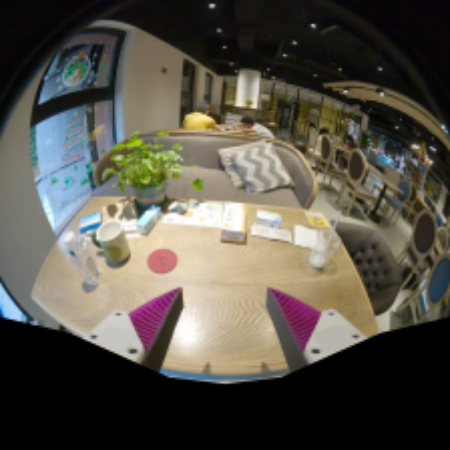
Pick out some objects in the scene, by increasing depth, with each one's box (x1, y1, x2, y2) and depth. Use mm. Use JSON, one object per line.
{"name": "clear plastic bottle", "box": [62, 231, 102, 287], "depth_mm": 303}
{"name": "white mug", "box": [92, 221, 131, 263], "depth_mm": 386}
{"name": "clear glass cup", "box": [309, 229, 342, 269], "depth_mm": 441}
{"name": "red round coaster", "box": [147, 249, 177, 273], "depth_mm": 466}
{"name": "tissue box", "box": [80, 213, 102, 233], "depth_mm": 524}
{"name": "green potted plant", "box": [102, 131, 203, 209], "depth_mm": 527}
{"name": "tissue box", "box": [137, 209, 159, 235], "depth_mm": 541}
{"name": "tissue box", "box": [221, 203, 247, 243], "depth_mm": 570}
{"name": "white paper", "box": [293, 225, 317, 249], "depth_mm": 604}
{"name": "white paper", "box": [251, 223, 291, 243], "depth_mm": 610}
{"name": "tissue box", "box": [255, 209, 281, 227], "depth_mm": 633}
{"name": "white paper", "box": [163, 203, 223, 227], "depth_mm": 662}
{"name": "yellow card", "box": [305, 213, 329, 227], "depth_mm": 711}
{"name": "gray chevron pillow", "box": [231, 143, 293, 193], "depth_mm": 1275}
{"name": "gray chevron pillow", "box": [219, 141, 265, 189], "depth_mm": 1400}
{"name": "gray sofa", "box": [92, 131, 317, 209], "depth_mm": 1497}

